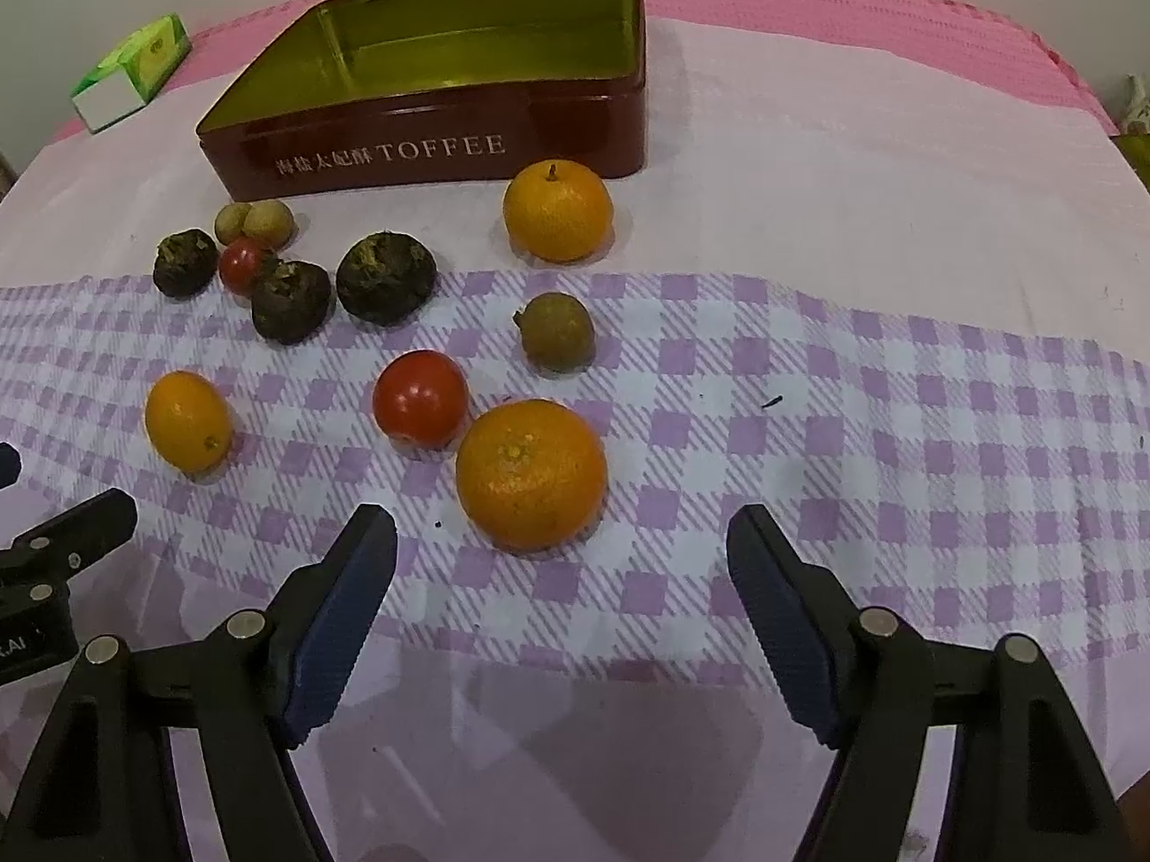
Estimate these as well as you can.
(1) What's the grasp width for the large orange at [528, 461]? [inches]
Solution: 1.6in
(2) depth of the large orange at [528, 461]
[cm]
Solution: 13.7cm
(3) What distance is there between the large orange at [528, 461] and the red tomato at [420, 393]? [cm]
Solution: 4.3cm
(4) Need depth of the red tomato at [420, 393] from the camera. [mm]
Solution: 158mm
